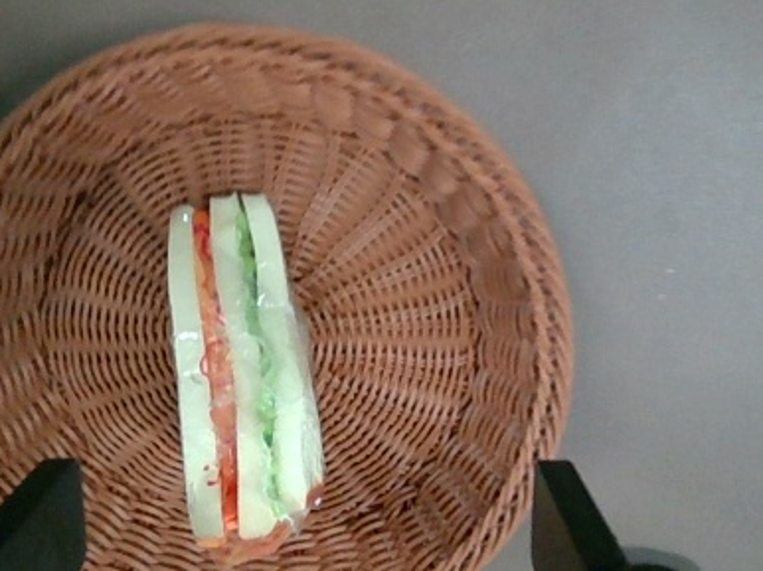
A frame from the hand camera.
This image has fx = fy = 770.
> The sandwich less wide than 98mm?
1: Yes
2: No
1: Yes
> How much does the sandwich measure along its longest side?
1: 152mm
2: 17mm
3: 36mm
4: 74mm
1: 152mm
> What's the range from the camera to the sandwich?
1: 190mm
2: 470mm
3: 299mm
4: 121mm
3: 299mm
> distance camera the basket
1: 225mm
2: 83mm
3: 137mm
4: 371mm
4: 371mm
